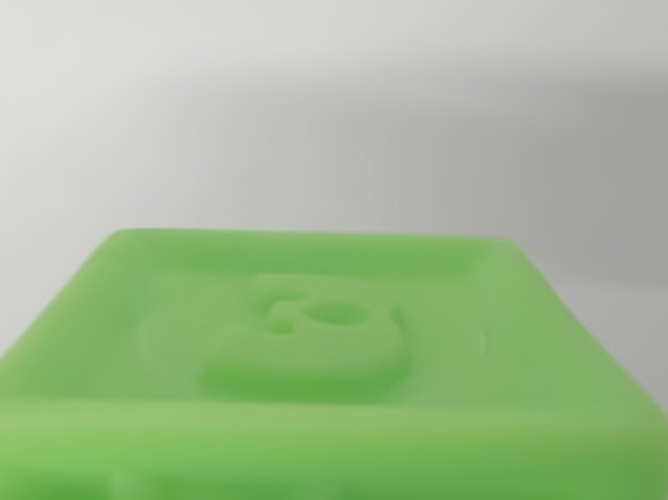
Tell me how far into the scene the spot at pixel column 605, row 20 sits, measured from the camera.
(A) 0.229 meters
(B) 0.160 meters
(A)

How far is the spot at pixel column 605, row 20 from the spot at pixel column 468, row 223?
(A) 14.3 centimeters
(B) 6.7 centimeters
(B)

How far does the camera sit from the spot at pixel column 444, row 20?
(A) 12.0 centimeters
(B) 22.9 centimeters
(B)

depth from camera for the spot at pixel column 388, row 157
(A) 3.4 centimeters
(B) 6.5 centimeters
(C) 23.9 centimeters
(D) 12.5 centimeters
(C)

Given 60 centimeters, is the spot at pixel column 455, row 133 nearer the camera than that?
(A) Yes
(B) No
(A)

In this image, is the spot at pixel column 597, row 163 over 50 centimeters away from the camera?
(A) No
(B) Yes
(A)

